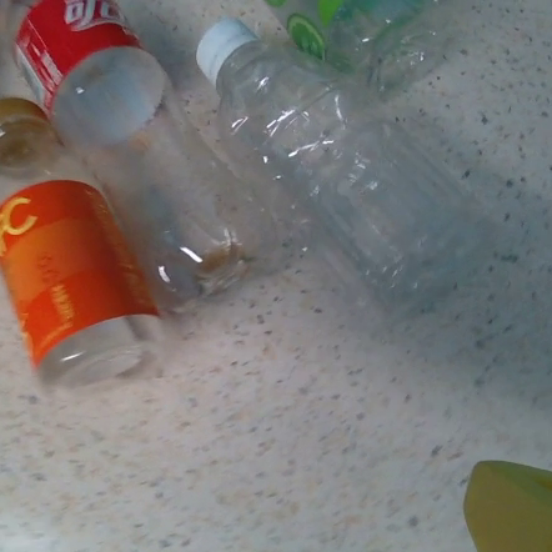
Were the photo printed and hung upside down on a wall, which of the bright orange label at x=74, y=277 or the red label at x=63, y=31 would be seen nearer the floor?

the red label

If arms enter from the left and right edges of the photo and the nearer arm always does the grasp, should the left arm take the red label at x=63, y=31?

yes

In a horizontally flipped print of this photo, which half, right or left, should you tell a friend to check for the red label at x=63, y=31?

right

